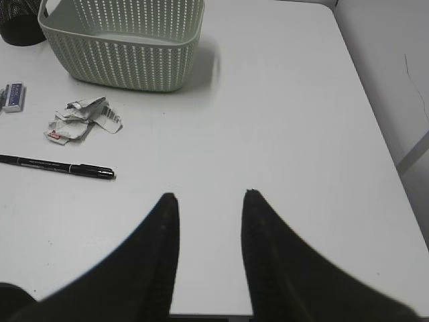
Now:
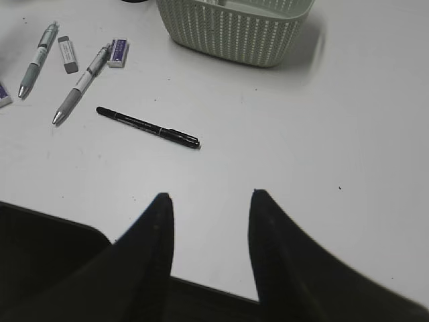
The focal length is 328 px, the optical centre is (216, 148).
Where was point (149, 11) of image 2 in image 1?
[44, 52]
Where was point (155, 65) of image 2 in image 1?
[57, 104]
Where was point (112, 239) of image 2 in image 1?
[30, 291]
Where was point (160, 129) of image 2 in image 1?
[70, 166]
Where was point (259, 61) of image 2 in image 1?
[162, 86]
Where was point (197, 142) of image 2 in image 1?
[111, 172]
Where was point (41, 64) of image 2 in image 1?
out of view
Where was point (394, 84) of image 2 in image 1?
[284, 92]
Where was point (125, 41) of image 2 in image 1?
[20, 85]
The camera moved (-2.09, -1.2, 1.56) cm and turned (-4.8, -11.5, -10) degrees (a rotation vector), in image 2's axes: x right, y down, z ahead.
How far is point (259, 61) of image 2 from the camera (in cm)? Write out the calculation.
Same point in image 1: (162, 86)
Lens distortion: small
With the camera's turn undone = (162, 86) rotated by (4.8, 11.5, 10) degrees = (242, 55)
Disparity in x = 242 - 259 = -17 px
Pixels from centre = 242 - 216 = 26 px
Depth = (focal length * move right - pixels from centre * move ahead) / disparity = (328 * (-2.09) - 26 * 1.56) / (-17) = (-685.52 - 40.56) / (-17) = -726.08 / (-17) = 42.7 cm
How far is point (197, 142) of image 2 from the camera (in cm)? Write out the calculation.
Same point in image 1: (111, 172)
Lens distortion: small
With the camera's turn undone = (111, 172) rotated by (4.8, 11.5, 10) degrees = (180, 132)
Disparity in x = 180 - 197 = -17 px
Pixels from centre = 180 - 216 = -36 px
Depth = (focal length * move right - pixels from centre * move ahead) / disparity = (328 * (-2.09) - (-36) * 1.56) / (-17) = (-685.52 - (-56.16)) / (-17) = -629.36 / (-17) = 37.0 cm
